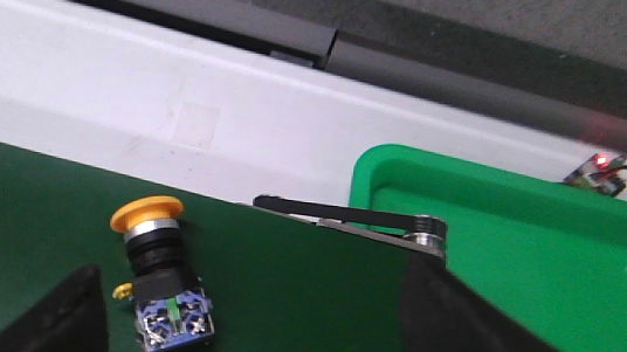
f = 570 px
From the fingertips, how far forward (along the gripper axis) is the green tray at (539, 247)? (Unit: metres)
Still 0.28 m.

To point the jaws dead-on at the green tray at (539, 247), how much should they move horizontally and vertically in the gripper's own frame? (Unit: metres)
It's 0.21 m right and 0.15 m down in the gripper's frame.

